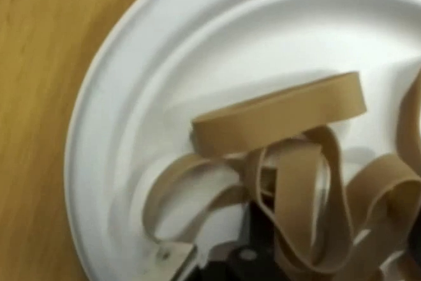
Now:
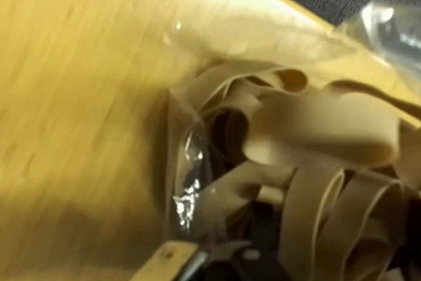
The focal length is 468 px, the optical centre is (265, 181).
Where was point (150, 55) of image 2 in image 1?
out of view
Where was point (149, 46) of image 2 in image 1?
out of view
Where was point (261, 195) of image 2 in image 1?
moved
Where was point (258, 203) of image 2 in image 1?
moved
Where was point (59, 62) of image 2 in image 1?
out of view
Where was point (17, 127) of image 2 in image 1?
out of view
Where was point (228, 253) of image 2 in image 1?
on the gripper
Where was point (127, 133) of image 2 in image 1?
out of view
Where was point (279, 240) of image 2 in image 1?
on the gripper
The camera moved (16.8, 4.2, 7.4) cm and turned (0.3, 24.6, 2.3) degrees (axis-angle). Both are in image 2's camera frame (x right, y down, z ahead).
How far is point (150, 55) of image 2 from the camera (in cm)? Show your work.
In image 1: out of view, so can't triangulate
Depth by eye ≈ 17.0 cm
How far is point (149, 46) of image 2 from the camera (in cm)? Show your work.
In image 1: out of view, so can't triangulate
Depth by eye ≈ 16.9 cm
